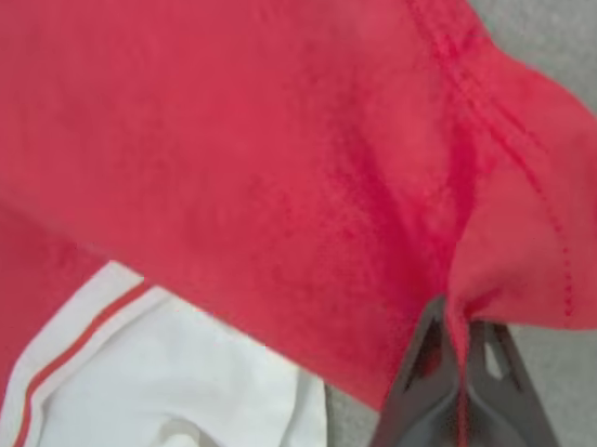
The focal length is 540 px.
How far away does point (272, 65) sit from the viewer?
0.567 feet

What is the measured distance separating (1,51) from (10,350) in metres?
0.10

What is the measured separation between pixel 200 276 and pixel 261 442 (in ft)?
0.20

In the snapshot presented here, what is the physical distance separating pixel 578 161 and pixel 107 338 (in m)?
0.17

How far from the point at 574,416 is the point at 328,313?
0.09 m

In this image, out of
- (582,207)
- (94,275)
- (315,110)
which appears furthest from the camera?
(94,275)

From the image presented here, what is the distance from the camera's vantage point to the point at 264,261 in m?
0.18

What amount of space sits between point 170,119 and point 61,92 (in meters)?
0.03

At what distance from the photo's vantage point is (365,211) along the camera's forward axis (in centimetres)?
16.8

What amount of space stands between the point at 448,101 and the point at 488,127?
0.049 ft

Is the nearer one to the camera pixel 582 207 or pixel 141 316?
pixel 582 207

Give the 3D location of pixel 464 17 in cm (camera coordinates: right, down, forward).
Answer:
(4.8, -6.2, 15.6)

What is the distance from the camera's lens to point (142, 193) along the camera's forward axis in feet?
0.62

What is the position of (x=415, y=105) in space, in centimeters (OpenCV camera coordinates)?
(3.5, -3.6, 16.1)

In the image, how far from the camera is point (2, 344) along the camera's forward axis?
222 millimetres

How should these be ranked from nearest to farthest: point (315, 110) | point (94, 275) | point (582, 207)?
point (582, 207)
point (315, 110)
point (94, 275)

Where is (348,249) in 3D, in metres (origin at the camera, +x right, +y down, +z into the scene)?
(0.015, 0.008, 0.171)

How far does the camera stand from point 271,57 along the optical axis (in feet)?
0.57

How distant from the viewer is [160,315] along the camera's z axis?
0.20m

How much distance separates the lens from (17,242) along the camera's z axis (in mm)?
214

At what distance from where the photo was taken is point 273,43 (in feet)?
0.57

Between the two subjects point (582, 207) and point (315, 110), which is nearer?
point (582, 207)

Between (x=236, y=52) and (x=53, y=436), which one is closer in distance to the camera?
(x=236, y=52)
